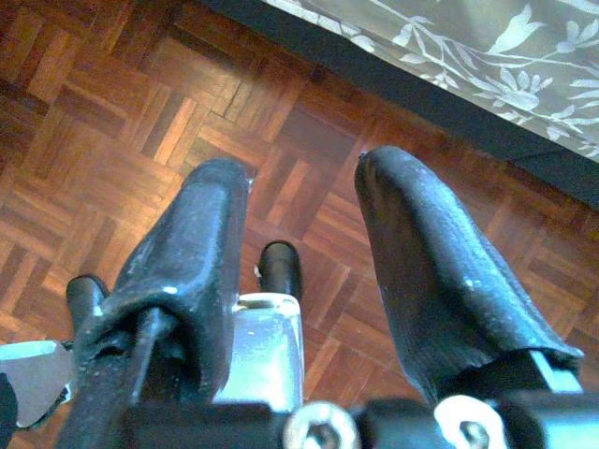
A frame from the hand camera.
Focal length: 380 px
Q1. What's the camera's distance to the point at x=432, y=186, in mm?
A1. 71 millimeters

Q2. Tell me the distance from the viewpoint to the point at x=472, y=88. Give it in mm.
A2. 442 millimeters

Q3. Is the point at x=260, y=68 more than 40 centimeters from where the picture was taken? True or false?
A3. true

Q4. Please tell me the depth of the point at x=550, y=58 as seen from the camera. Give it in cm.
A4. 35.1 centimeters

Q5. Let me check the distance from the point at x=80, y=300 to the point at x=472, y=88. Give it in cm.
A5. 68.3 centimeters

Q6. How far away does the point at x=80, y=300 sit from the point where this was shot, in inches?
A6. 25.5 inches

